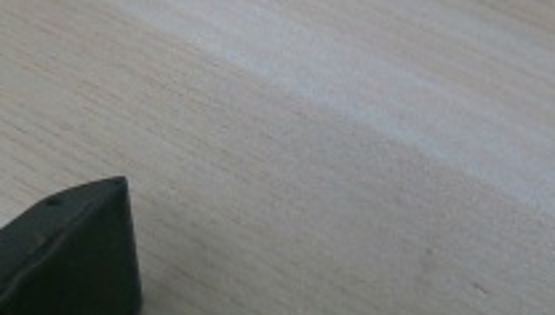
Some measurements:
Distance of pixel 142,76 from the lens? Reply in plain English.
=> Maybe 12.4 centimeters.
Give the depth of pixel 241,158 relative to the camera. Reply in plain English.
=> The camera is 11.2 centimeters from pixel 241,158.
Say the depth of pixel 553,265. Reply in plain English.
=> I'd estimate 9.4 centimeters.
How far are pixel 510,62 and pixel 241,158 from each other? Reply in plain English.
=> I'd say 5.8 centimeters.
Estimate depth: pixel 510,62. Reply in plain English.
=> Close to 11.4 centimeters.
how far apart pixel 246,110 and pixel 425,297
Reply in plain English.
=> Approximately 5.0 centimeters.
